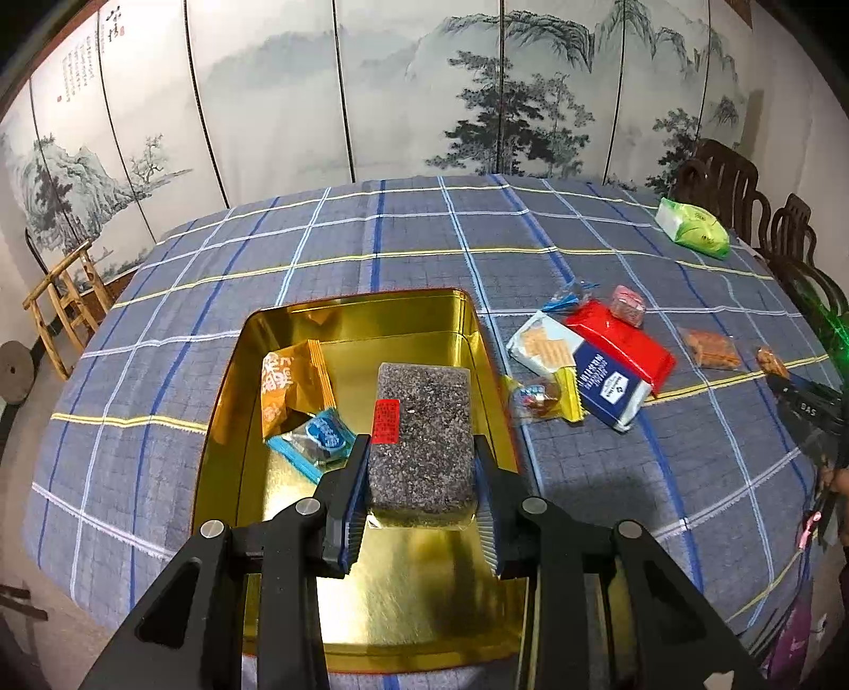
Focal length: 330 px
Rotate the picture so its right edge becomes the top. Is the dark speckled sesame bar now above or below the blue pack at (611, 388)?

below

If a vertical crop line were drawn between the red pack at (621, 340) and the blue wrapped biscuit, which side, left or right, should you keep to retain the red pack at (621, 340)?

right

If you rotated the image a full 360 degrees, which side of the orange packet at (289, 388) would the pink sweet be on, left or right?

right

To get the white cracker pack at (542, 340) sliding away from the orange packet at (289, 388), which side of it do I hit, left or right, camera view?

left

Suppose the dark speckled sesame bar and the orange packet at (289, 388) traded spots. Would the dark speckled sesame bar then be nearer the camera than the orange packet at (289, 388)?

no

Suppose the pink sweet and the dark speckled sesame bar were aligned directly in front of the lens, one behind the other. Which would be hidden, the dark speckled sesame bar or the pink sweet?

the pink sweet

